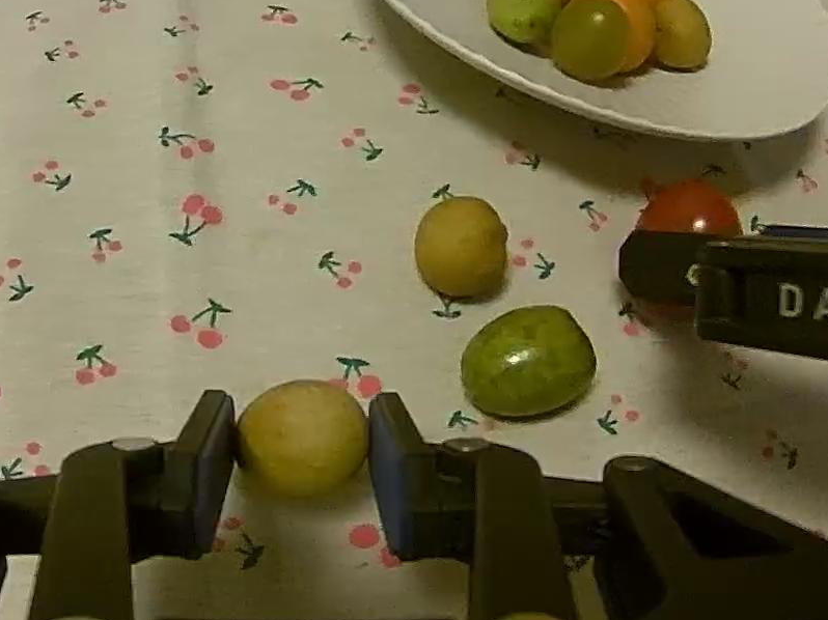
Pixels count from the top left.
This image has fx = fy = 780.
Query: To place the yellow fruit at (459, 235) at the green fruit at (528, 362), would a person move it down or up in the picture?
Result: down
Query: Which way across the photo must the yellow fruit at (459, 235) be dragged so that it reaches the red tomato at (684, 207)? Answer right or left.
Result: right
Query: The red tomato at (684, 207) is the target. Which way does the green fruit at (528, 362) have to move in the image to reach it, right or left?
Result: right
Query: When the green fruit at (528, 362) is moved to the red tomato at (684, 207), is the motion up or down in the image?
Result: up
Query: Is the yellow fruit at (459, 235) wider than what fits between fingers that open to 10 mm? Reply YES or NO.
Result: YES
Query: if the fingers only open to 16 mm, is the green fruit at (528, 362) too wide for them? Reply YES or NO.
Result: YES
